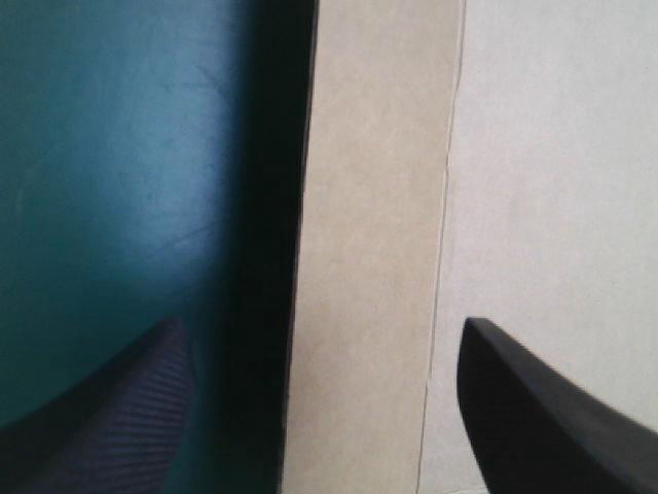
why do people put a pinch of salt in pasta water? To season the pasta
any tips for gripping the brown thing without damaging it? Grip gently, avoid crushing it
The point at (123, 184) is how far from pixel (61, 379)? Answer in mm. ~68mm
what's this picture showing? A close-up of a plain tan, cardboard-like object with a long crease or edge, next to a dark teal surface, with two blurry dark gripper fingers at the bottom.
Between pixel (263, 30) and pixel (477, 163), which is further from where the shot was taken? pixel (477, 163)
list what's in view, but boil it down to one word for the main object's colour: Brown
